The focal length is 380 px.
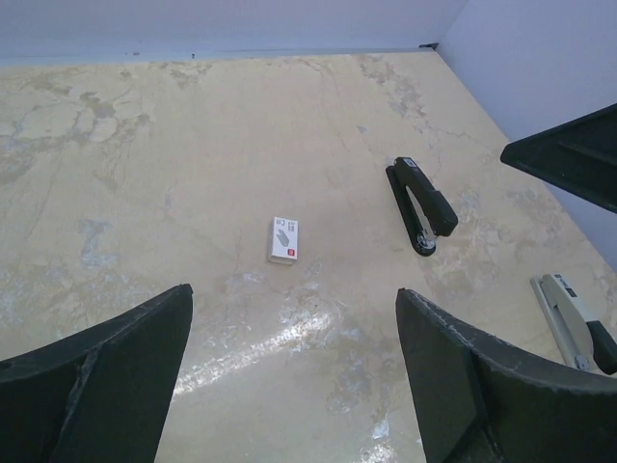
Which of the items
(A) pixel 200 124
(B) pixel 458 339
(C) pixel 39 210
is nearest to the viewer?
(B) pixel 458 339

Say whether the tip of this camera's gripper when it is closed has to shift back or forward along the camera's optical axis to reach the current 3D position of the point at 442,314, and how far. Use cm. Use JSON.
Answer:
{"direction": "back", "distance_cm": 3.5}

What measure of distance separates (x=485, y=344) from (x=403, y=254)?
0.43m

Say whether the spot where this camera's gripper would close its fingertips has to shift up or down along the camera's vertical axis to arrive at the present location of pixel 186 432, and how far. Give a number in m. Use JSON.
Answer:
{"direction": "down", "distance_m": 0.151}

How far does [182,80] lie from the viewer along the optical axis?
53.6 cm

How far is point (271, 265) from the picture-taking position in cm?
43.9

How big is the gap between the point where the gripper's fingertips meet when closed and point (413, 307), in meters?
0.05

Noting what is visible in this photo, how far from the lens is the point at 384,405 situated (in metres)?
0.40

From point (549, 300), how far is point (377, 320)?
289 mm

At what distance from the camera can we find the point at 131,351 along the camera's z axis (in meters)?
0.10

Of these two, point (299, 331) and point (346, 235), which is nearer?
point (299, 331)

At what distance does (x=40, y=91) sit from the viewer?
1.472ft

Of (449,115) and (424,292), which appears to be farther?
(449,115)

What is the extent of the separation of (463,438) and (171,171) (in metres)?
0.44

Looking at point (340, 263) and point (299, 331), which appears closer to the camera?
point (299, 331)

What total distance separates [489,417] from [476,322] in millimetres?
473

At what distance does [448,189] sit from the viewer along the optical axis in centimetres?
61.7

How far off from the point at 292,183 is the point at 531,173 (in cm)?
31.8

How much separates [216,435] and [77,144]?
0.35m

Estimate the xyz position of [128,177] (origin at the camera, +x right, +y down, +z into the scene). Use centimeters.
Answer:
(-21.5, -6.5, 43.2)

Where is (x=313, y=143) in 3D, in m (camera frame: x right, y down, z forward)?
(-0.001, -0.137, 0.563)

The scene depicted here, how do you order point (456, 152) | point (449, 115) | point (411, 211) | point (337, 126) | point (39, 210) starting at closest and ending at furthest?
point (39, 210), point (411, 211), point (337, 126), point (456, 152), point (449, 115)

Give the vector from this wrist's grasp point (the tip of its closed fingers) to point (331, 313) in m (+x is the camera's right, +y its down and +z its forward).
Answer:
(0.027, 0.066, 0.288)

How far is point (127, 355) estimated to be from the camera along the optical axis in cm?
9.5

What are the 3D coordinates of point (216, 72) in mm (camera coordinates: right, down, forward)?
(-149, -246, 568)

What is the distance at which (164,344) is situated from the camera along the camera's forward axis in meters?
0.12

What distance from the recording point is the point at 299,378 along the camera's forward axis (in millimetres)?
387
